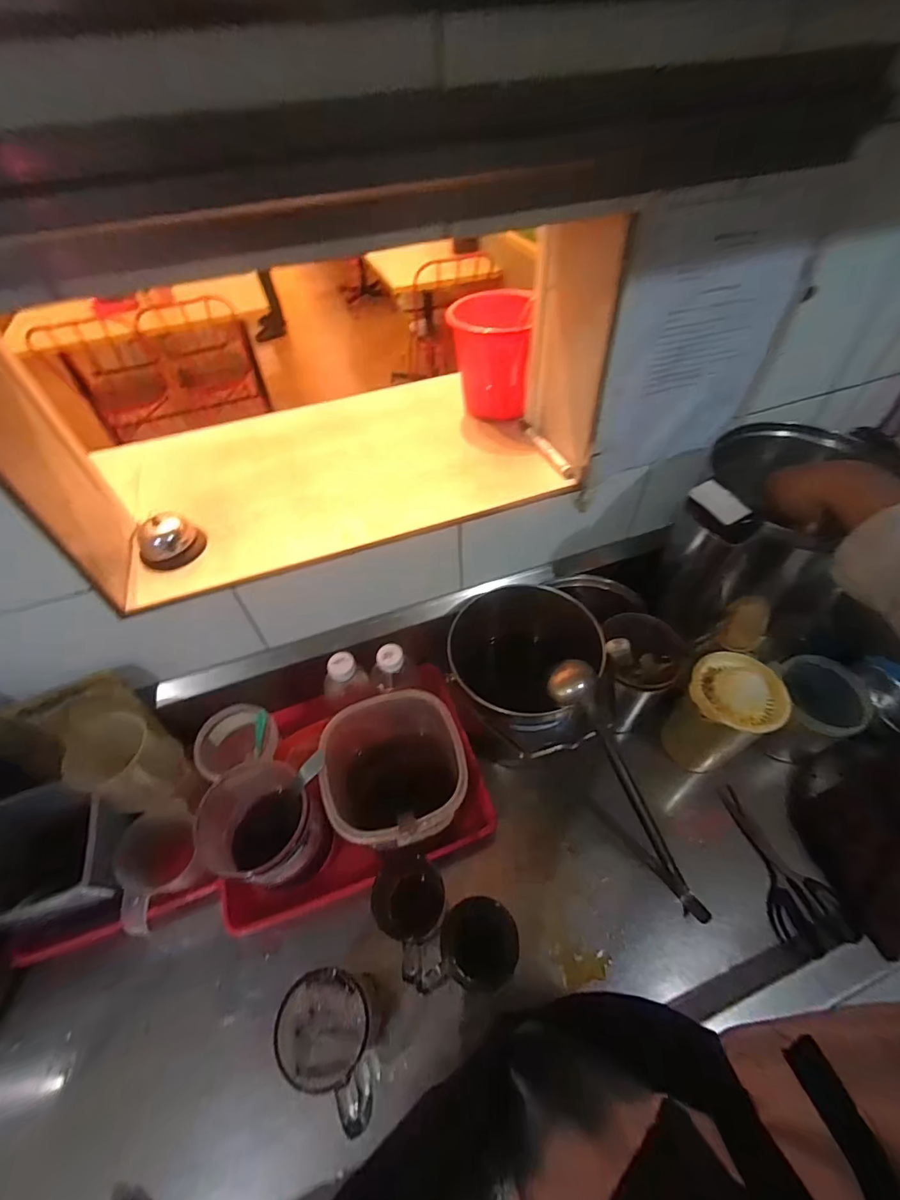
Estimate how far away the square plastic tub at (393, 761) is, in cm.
60.1
